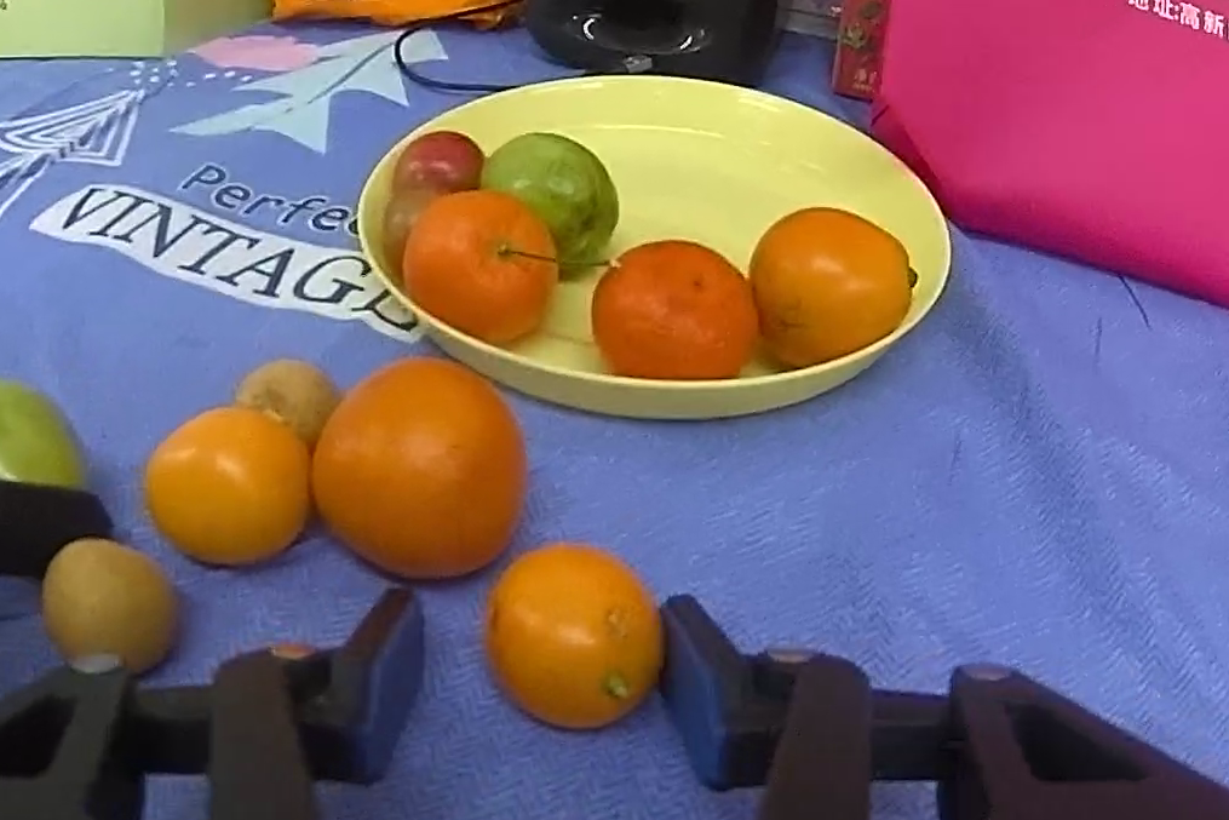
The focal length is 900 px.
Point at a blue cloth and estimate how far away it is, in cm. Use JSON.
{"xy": [1215, 525], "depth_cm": 18.4}
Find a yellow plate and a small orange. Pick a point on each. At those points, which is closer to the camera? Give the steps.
Yellow plate: at (710, 164), depth ≈ 32.6 cm
Small orange: at (225, 486), depth ≈ 17.2 cm
Comparison: 17.2 < 32.6
Answer: small orange
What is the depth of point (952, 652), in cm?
16.4
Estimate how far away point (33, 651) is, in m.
0.161
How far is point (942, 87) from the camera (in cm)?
26.7
